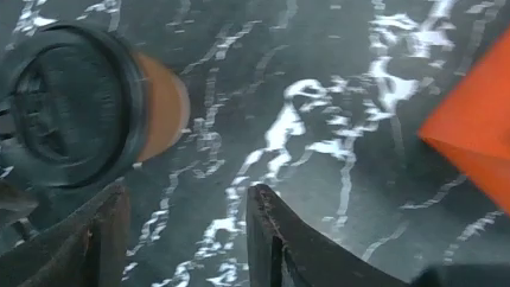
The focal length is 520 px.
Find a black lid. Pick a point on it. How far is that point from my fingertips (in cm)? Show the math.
Where the fingertips would meet: at (183, 194), depth: about 14.9 cm
Black lid: at (68, 85), depth: about 25.5 cm
Forward = object depth - fingertip depth = 25.5 - 14.9 = 10.6 cm
Right of the fingertips: about -6.3 cm
Down from the fingertips: about -4.1 cm
Total distance = sqrt(forward^2 + right^2 + down^2) = sqrt(10.6^2 + (-6.3)^2 + (-4.1)^2) = 13.0 cm
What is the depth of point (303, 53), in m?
0.317
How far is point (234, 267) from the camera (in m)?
0.336
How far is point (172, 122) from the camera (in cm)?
30.6
